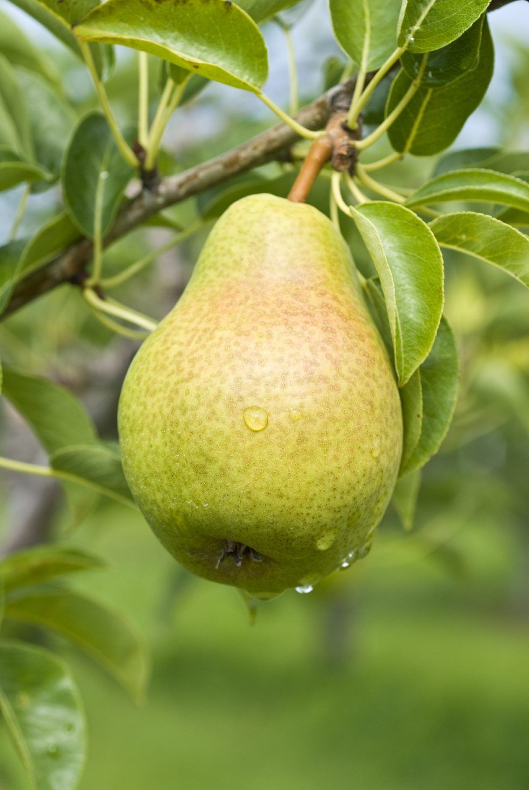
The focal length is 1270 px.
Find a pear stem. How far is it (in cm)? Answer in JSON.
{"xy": [311, 168], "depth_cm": 33.3}
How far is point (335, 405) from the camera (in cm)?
29.3
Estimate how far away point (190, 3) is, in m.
0.301
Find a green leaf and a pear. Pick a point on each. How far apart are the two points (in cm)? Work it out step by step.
Green leaf: at (405, 278), depth ~ 30.2 cm
Pear: at (264, 405), depth ~ 28.9 cm
Offset in the image plane ~ 4.5 cm
Depth offset = 30.2 - 28.9 = 1.3 cm
Straight-line distance = sqrt(offset in the image plane**2 + depth offset**2) = sqrt(4.5**2 + 1.3**2) = 4.7 cm
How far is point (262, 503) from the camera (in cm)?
29.1
